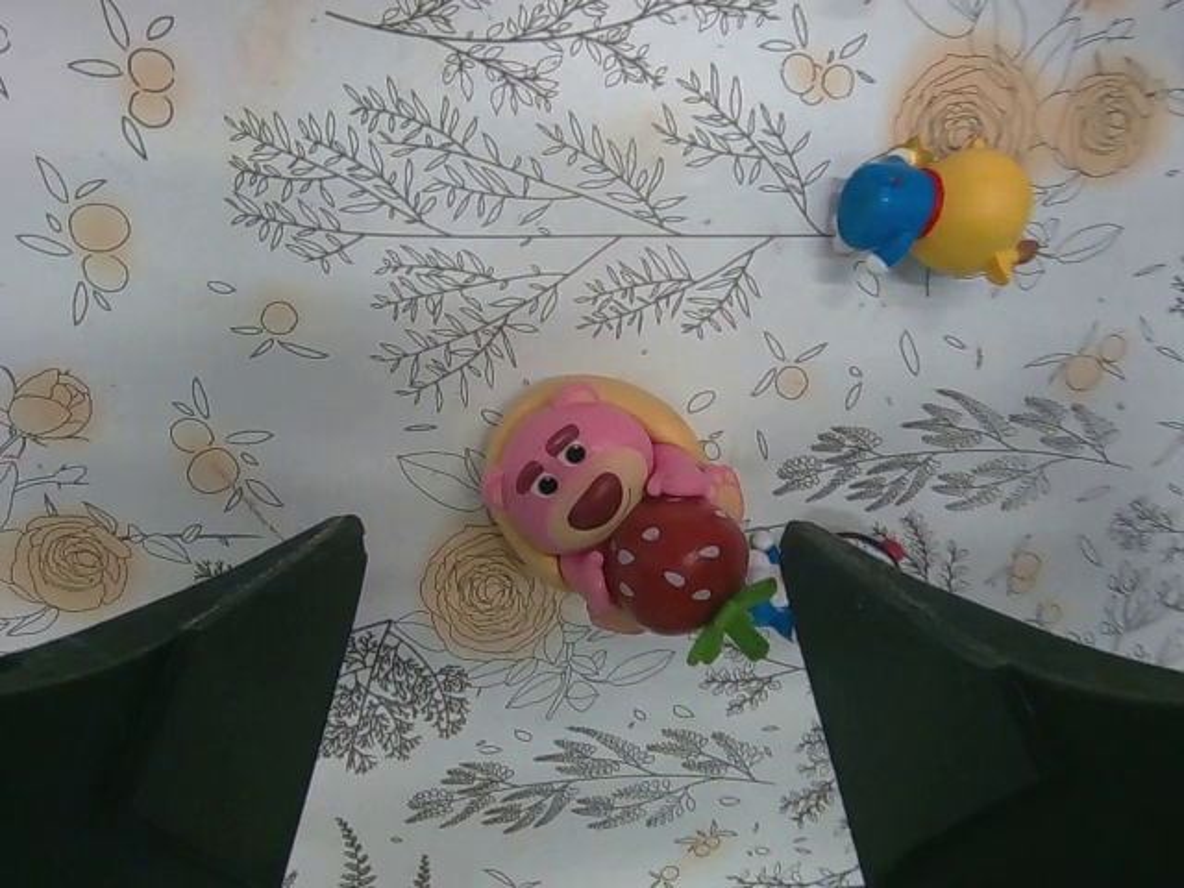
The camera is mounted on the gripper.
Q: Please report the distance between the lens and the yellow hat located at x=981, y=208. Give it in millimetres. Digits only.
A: 165
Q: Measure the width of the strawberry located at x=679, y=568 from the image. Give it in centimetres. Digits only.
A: 2.9
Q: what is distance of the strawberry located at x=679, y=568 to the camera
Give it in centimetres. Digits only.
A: 14.6
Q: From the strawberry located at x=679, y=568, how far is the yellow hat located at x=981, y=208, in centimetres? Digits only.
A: 10.9
